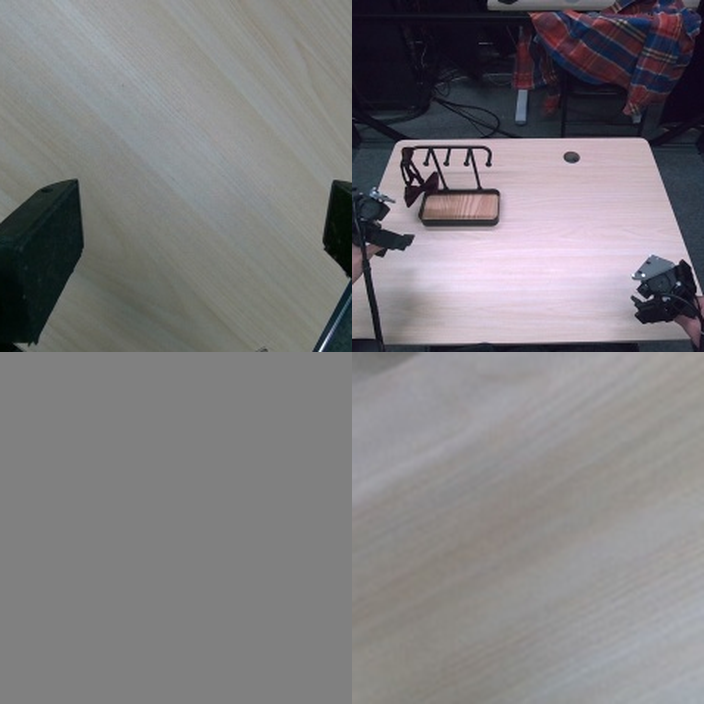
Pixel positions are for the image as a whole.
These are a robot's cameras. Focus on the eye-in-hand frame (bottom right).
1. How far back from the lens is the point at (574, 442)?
21.8 cm
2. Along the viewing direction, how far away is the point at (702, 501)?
22.3 cm
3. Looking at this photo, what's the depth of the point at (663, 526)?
22.0 cm
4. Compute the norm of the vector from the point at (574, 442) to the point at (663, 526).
4.1 cm
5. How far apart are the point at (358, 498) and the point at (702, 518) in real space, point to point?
11.6 cm
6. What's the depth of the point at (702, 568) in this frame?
22.0 cm
